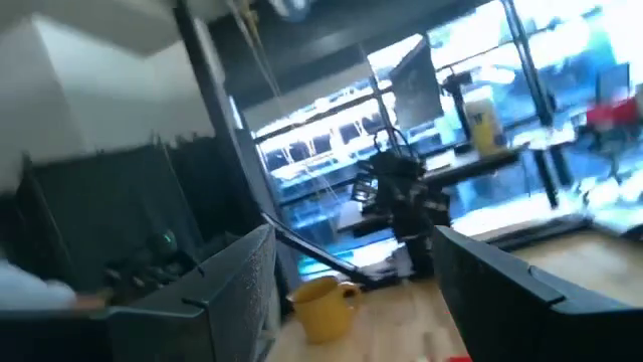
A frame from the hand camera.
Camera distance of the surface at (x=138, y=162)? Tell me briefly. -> Estimated at 1.78 m.
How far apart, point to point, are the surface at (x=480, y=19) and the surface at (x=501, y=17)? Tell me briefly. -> Close to 0.18 m.
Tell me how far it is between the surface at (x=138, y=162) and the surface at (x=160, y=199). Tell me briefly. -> About 0.23 m apart.
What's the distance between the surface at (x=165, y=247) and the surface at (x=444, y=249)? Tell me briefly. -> 0.88 m or so.
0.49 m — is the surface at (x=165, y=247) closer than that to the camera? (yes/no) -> No
